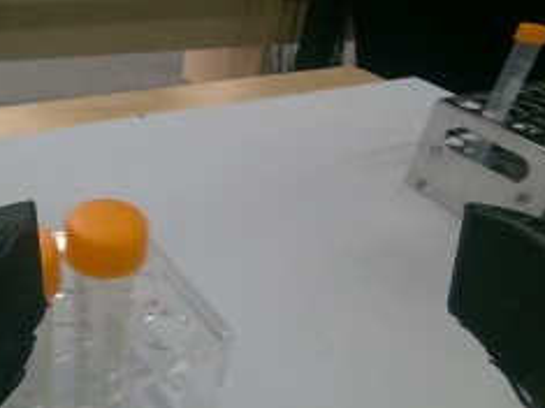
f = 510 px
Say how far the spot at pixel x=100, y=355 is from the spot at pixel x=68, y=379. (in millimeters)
13 mm.

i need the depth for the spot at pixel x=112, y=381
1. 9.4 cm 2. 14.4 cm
2

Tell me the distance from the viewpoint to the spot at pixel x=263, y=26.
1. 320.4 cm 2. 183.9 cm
2

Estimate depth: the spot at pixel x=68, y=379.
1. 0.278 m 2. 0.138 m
2

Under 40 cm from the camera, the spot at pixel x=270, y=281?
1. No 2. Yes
2

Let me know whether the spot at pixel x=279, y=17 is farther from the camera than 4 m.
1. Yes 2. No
2

